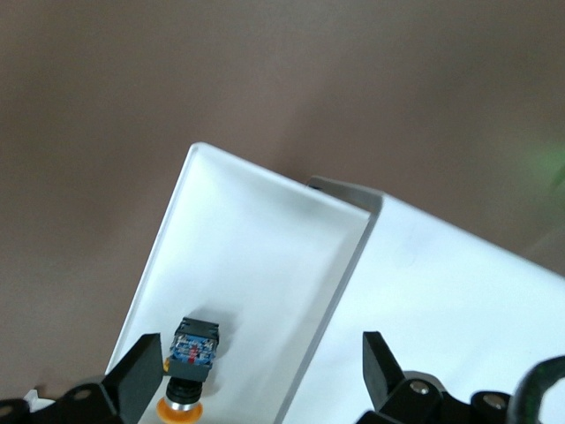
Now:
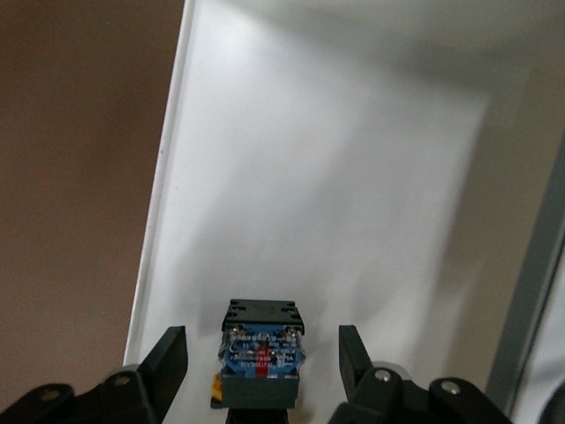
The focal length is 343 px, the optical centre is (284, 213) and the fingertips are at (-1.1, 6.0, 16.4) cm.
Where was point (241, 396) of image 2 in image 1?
[178, 371]
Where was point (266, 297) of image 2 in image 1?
[203, 319]
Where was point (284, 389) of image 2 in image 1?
[202, 372]
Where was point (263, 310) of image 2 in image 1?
[198, 328]
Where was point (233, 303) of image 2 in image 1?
[184, 319]
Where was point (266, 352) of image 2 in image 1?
[194, 351]
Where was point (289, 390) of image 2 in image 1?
[204, 372]
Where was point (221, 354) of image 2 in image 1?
[171, 348]
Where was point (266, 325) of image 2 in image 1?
[197, 337]
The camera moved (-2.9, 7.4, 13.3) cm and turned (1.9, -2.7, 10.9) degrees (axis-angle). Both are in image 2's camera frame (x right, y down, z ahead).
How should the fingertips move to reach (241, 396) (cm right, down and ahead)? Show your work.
In image 1: (178, 371)
Lens distortion: small, but the shift is too small to rely on once the turn is undone
Depth ~ 14.4 cm
Right of the camera = (x - centre x) * depth / focal length = (241 - 284) * 14.4 / 343 = -1.8 cm
Down from the camera = (y - centre y) * depth / focal length = (396 - 213) * 14.4 / 343 = 7.7 cm
Offset = (right, down, depth) - fingertips = (-1.8, 7.7, 14.4) - (-1.1, 6.0, 16.4) = (-0.7, 1.7, -2.0) cm
If I closed now, would that point be between the fingertips? maybe
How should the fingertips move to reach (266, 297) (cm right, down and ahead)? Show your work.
In image 1: (203, 319)
Lens distortion: small
Without the rotation = (203, 319) rotated by (-1.9, 2.7, -10.9) degrees = (242, 343)
Parallax in y = 343 - 297 = 46 px
Pixels from centre = 343 - 213 = 130 px
Depth = (focal length * move down - pixels from centre * move ahead) / parallax = (343 * 7.4 - 130 * 13.3) / 46 = (2538.2 - 1729) / 46 = 809.2 / 46 = 17.6 cm
Right of the camera = (x - centre x) * depth / focal length = (266 - 284) * 17.6 / 343 = -0.9 cm
Down from the camera = (y - centre y) * depth / focal length = (297 - 213) * 17.6 / 343 = 4.3 cm
Offset = (right, down, depth) - fingertips = (-0.9, 4.3, 17.6) - (-1.1, 6.0, 16.4) = (0.2, -1.7, 1.2) cm
If I closed now, would that point be between the fingertips? maybe
